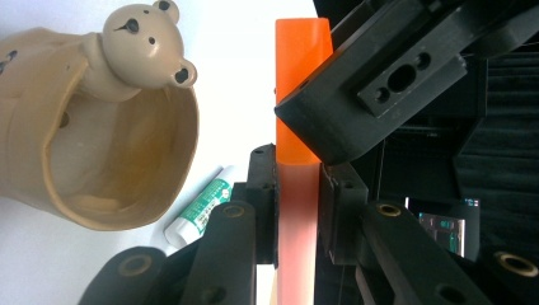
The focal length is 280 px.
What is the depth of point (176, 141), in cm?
14.4
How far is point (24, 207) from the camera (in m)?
0.141
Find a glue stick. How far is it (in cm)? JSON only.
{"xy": [184, 231], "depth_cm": 22.1}
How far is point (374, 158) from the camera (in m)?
1.565
